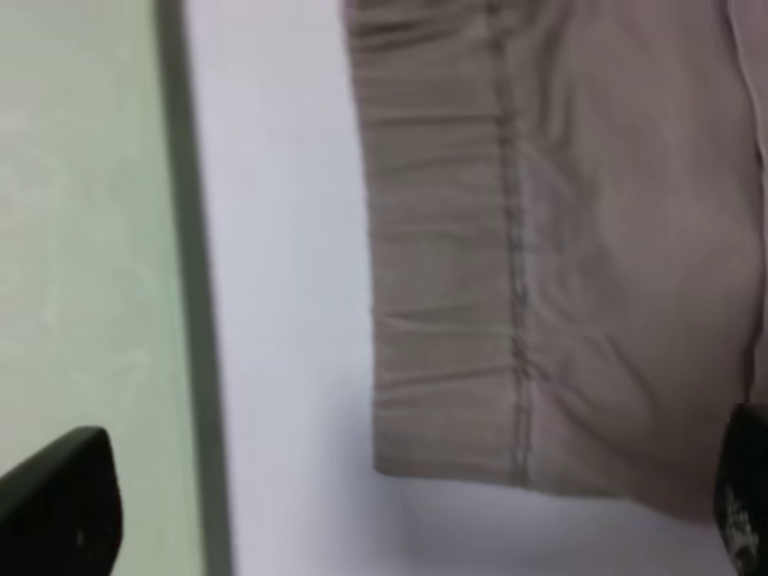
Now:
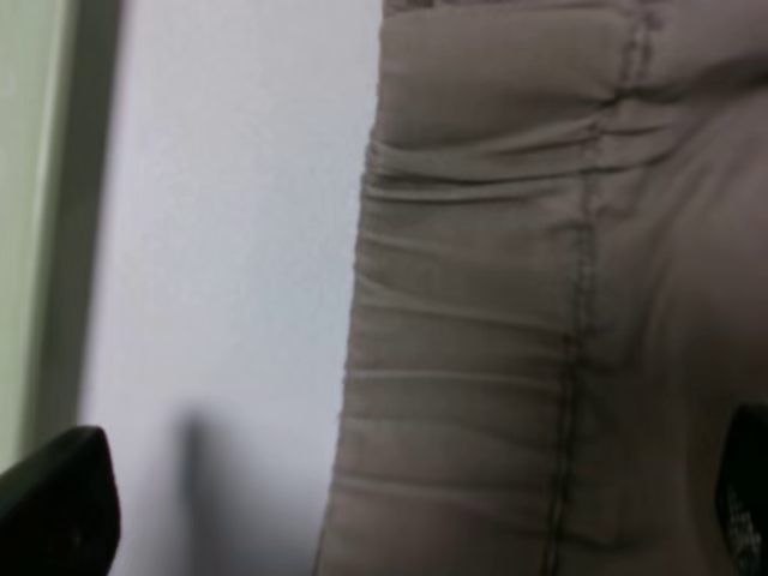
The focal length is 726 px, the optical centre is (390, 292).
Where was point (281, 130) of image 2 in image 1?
[298, 42]
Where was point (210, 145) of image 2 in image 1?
[255, 61]
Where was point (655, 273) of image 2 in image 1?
[552, 68]
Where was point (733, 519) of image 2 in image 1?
on the gripper
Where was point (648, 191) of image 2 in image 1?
[536, 16]
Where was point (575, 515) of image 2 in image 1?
[523, 229]
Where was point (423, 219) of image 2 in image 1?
[387, 56]
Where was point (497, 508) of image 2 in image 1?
[469, 229]
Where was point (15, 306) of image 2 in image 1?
[156, 181]
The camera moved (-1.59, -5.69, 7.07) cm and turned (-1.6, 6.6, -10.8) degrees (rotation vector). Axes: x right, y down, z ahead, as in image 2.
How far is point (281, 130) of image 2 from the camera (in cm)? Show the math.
Match in image 1: (298, 42)
Lens distortion: small
Corrected for the turn = (298, 42) rotated by (1.6, -6.6, 10.8) degrees = (263, -7)
Parallax in y = -7 - 130 = -137 px
Pixels from centre = -7 - 292 = -299 px
Depth = (focal length * move down - pixels from centre * move ahead) / parallax = (726 * (-5.69) - (-299) * 7.07) / (-137) = (-4130.94 - (-2113.93)) / (-137) = -2017.01 / (-137) = 14.7 cm
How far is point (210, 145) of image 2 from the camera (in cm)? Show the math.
Match in image 1: (255, 61)
Lens distortion: small
Corrected for the turn = (255, 61) rotated by (1.6, -6.6, 10.8) degrees = (215, 2)
Parallax in y = 2 - 145 = -143 px
Pixels from centre = 2 - 292 = -290 px
Depth = (focal length * move down - pixels from centre * move ahead) / parallax = (726 * (-5.69) - (-290) * 7.07) / (-143) = (-4130.94 - (-2050.3)) / (-143) = -2080.64 / (-143) = 14.5 cm
